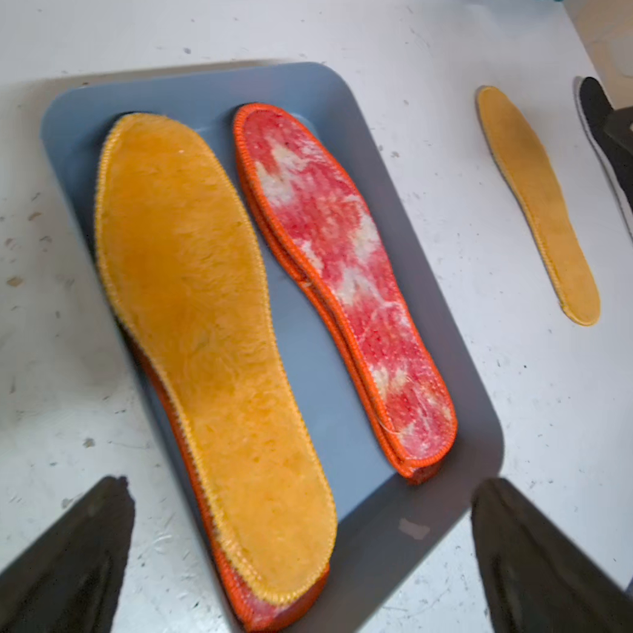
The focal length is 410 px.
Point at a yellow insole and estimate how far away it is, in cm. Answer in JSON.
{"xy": [180, 260], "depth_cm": 20.4}
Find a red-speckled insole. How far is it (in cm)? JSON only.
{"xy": [304, 200], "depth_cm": 25.4}
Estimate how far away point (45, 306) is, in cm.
19.9
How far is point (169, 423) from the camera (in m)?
0.215
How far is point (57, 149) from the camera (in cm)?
20.7
